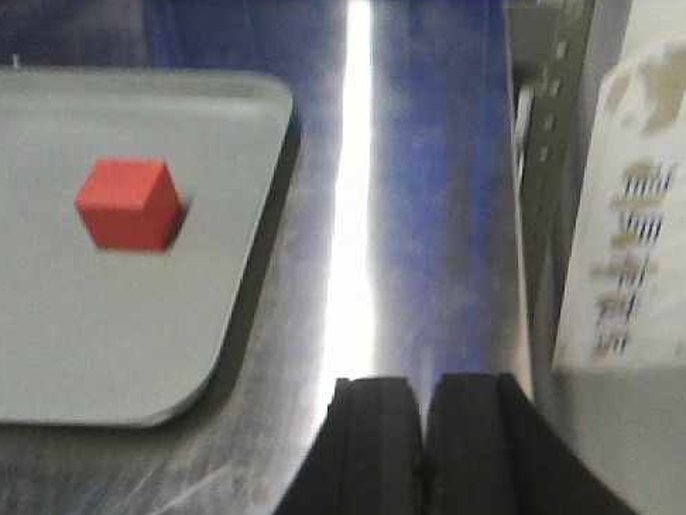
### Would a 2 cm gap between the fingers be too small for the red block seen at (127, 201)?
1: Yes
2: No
1: Yes

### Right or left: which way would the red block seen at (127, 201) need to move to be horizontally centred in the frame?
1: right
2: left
1: right

